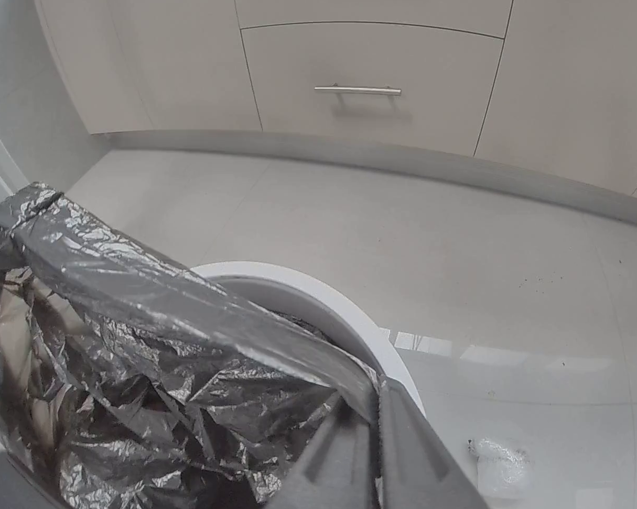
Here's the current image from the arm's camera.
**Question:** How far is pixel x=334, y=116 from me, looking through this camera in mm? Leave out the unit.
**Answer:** 492

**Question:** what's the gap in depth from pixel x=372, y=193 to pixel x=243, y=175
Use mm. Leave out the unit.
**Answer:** 102

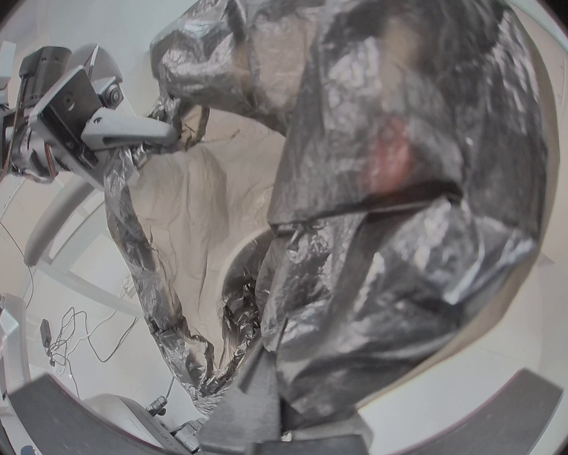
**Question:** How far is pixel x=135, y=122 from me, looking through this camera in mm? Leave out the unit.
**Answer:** 81

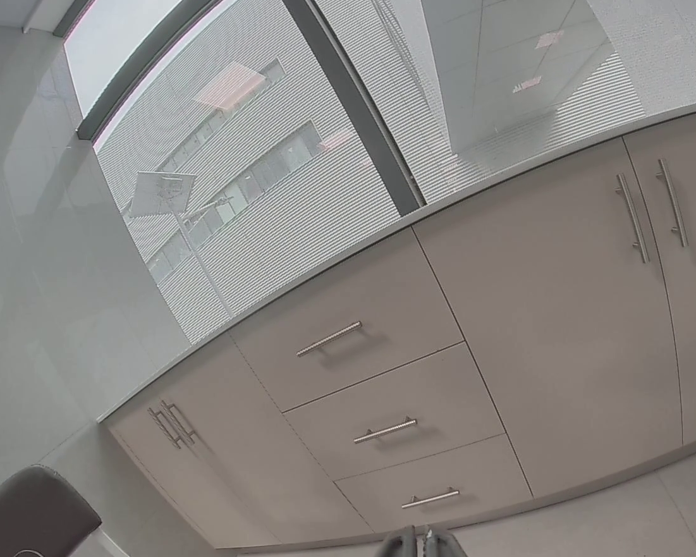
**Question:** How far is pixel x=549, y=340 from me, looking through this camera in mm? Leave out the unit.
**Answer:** 495

